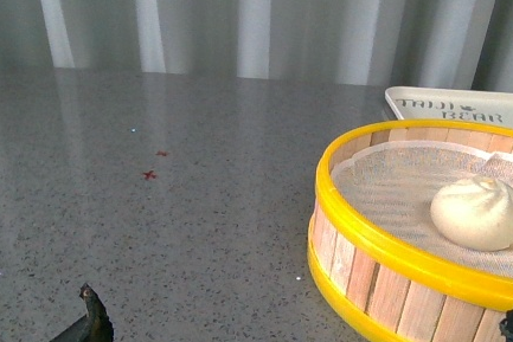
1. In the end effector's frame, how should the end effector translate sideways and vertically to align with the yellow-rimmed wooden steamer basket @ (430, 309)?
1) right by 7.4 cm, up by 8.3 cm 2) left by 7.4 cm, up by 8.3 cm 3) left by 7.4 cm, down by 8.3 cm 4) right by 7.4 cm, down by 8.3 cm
4
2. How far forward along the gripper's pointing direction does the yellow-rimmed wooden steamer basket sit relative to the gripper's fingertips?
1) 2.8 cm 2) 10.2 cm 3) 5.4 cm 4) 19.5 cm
2
